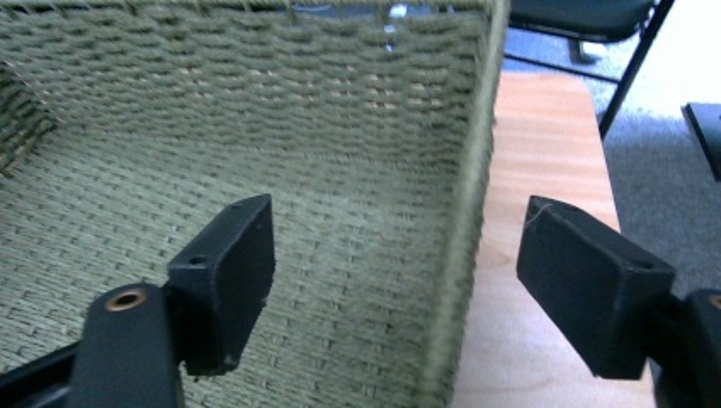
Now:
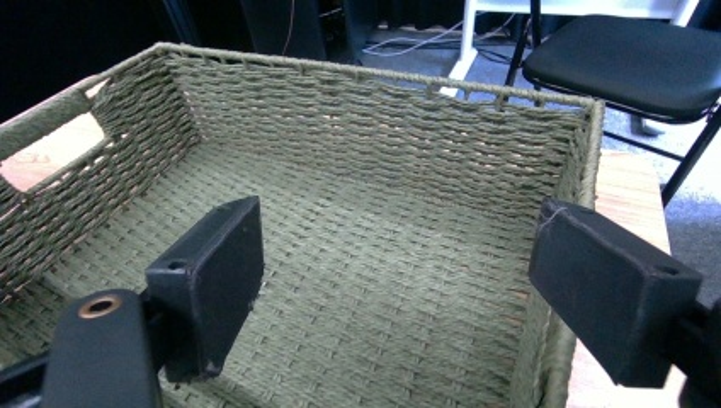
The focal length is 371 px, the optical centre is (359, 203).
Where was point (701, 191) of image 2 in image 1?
[639, 112]
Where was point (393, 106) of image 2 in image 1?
[256, 43]
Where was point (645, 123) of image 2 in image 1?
[583, 50]
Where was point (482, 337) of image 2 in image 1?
[398, 321]
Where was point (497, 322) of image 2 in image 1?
[415, 298]
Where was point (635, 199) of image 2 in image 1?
[568, 125]
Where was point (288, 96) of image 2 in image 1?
[129, 49]
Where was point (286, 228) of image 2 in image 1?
[161, 220]
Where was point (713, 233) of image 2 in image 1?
[653, 152]
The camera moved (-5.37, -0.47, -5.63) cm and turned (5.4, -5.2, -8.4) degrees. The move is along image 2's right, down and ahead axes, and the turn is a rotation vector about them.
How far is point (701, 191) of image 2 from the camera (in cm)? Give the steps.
Same point in image 1: (639, 112)
Lens distortion: small
Without the rotation = (639, 112) rotated by (-5.4, 5.2, 8.4) degrees = (700, 189)
Parallax in y = 189 - 191 = -2 px, too small to triangulate
Depth by eye: about 115.8 cm
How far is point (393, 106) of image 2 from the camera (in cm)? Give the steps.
Same point in image 1: (256, 43)
Lens distortion: small
Without the rotation = (256, 43) rotated by (-5.4, 5.2, 8.4) degrees = (315, 75)
Parallax in x = 315 - 393 = -78 px
Pixels from centre = 315 - 359 = -44 px
Depth = (focal length * move right - pixels from centre * move ahead) / parallax = (371 * (-5.37) - (-44) * (-5.63)) / (-78) = (-1992.27 - 247.72) / (-78) = -2239.99 / (-78) = 28.7 cm
